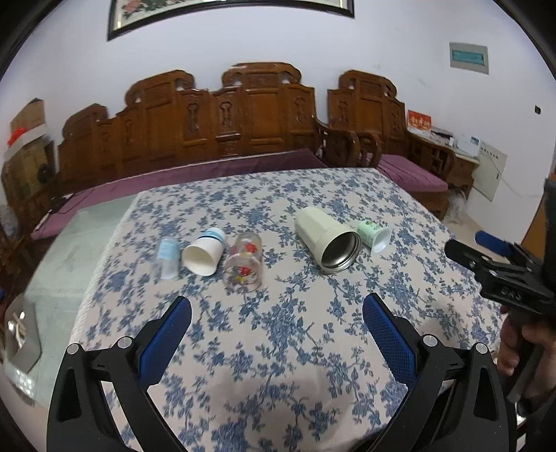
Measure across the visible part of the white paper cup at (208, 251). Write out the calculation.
Physical span ≈ 6.0 cm
Opposite edges: (190, 244), (221, 256)
Apparent span = sqrt((221 - 190)^2 + (256 - 244)^2) = 33 px
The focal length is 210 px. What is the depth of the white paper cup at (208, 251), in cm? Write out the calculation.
Depth = focal length * physical span / apparent span = 210 * 6.0 / 33 = 38.2 cm
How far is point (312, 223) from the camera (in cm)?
40.3
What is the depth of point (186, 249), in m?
0.363
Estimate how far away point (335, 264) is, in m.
0.405
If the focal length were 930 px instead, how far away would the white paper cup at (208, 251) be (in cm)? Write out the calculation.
Depth = focal length * physical span / apparent span = 930 * 6.0 / 33 = 169.1 cm
